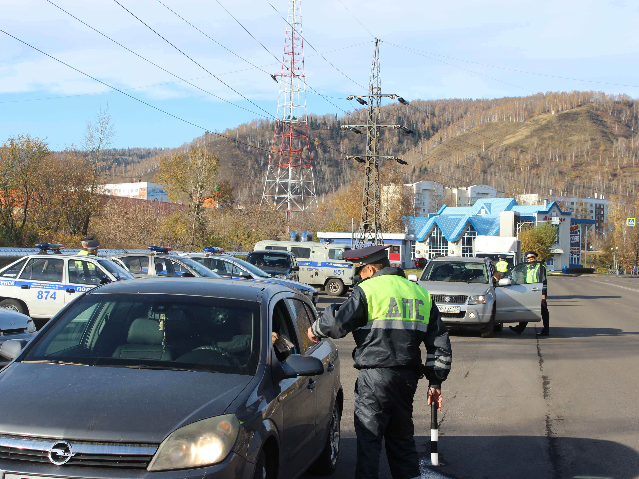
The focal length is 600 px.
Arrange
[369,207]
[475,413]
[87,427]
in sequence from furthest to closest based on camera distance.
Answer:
[369,207] > [475,413] > [87,427]

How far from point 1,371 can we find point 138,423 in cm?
128

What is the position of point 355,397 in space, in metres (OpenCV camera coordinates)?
(0.28, 1.21, 4.63)

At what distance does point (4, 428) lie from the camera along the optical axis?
289 cm

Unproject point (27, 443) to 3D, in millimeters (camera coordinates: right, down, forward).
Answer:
(-1383, 966, 2814)

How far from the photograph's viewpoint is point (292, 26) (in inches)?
2005

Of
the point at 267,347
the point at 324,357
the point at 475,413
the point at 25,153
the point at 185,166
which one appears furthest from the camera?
the point at 185,166

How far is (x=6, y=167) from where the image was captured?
2920 cm

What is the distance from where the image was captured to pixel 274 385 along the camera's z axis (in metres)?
3.58

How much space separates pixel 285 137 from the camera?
2587 inches

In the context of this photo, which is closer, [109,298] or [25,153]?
[109,298]

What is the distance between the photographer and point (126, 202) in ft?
141

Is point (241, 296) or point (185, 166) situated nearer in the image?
point (241, 296)

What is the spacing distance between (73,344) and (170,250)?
20.6m

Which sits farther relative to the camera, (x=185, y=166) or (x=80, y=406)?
(x=185, y=166)

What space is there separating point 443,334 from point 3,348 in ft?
10.2

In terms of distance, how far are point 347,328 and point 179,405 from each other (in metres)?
1.32

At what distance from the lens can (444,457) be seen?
5.45 m

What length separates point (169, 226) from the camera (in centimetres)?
4027

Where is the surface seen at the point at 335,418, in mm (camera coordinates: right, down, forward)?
(133, 1493, 5039)

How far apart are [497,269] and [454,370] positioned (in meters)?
9.73

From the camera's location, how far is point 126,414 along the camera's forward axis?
2.95 meters

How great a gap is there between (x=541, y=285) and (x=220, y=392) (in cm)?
1241
